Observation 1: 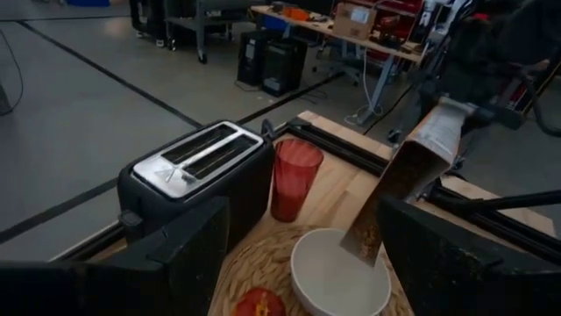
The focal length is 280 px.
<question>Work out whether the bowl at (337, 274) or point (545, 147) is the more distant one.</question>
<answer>My answer is point (545, 147).</answer>
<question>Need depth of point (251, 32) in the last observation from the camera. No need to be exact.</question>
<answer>About 3.2 m.</answer>
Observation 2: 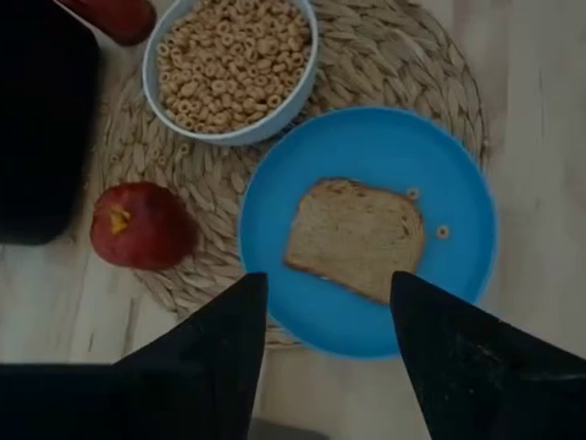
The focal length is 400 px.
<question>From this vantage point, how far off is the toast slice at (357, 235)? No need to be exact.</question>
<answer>The toast slice at (357, 235) sits about 0.3 m away.</answer>
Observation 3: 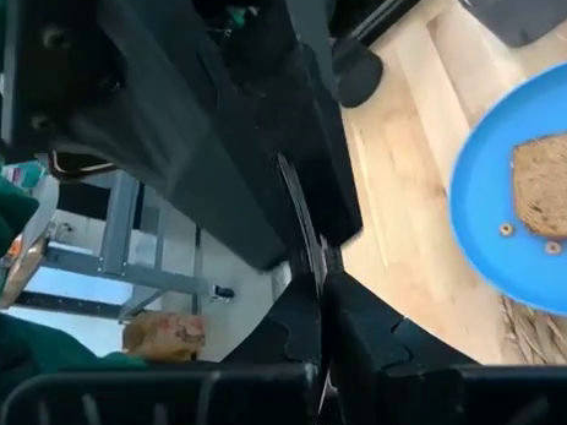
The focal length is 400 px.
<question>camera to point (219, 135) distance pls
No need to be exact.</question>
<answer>It's 0.1 m away.</answer>
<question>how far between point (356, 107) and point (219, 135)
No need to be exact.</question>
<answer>That's roughly 0.5 m.</answer>
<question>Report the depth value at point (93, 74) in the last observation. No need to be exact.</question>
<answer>Close to 0.1 m.</answer>
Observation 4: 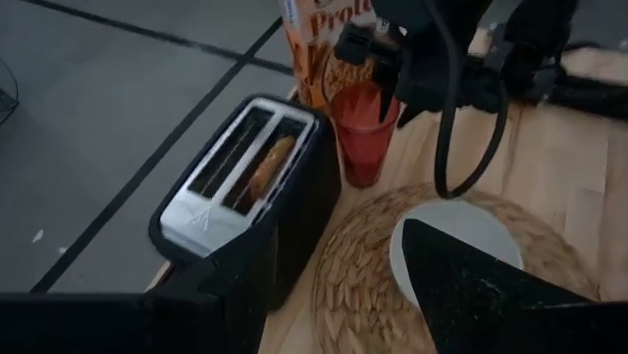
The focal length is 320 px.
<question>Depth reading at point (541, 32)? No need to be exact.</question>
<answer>Around 0.5 m.</answer>
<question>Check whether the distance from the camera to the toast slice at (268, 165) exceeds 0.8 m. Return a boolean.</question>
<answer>False</answer>
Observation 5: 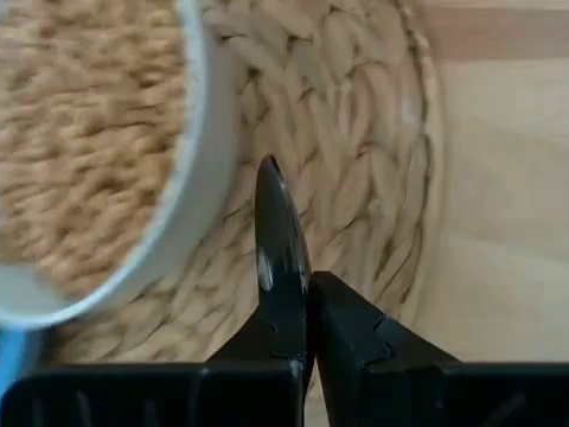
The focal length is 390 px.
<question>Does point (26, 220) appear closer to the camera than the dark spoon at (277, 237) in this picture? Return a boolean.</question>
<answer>False</answer>
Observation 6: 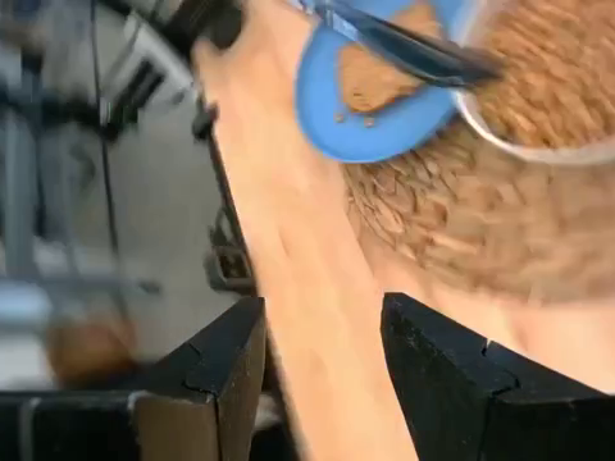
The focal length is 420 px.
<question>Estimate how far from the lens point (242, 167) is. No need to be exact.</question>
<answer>Approximately 0.6 m.</answer>
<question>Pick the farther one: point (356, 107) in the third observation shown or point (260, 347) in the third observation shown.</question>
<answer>It would be point (356, 107) in the third observation shown.</answer>
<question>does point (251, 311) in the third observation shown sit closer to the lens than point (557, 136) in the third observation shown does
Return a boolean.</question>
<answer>False</answer>
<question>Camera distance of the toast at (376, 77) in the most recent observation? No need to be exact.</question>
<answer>Roughly 0.4 m from the viewpoint.</answer>
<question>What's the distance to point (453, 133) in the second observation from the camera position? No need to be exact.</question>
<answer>I'd estimate 0.3 m.</answer>
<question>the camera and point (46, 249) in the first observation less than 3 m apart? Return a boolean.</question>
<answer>True</answer>
